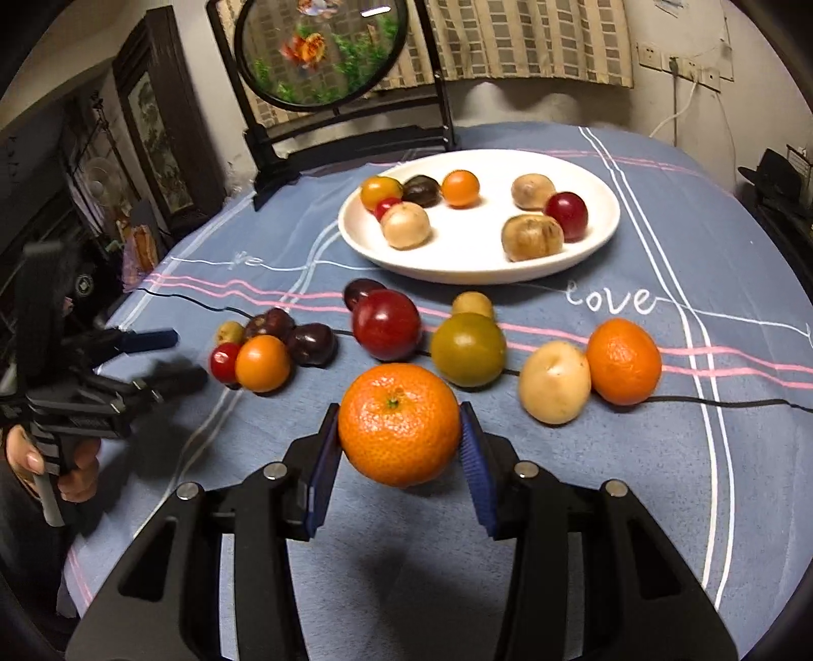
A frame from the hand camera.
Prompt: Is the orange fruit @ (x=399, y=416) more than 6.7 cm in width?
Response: no

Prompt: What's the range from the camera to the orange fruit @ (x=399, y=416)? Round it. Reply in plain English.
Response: 10 cm from the camera.

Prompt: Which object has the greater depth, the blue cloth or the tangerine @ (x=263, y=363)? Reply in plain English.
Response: The farther one is the tangerine.

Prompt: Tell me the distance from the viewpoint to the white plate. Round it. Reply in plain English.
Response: The depth is 24 cm.

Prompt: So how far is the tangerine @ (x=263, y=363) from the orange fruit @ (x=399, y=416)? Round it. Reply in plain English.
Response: It's about 12 cm.

